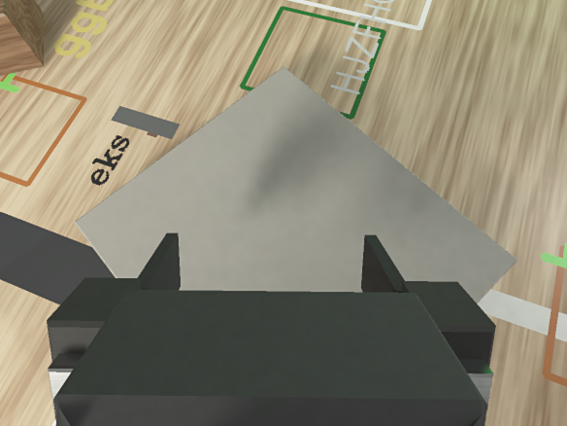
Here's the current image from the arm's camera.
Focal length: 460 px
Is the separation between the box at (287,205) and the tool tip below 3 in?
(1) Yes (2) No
(1)
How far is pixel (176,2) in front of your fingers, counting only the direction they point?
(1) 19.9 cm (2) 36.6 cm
(1)
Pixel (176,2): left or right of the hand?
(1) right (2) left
(2)
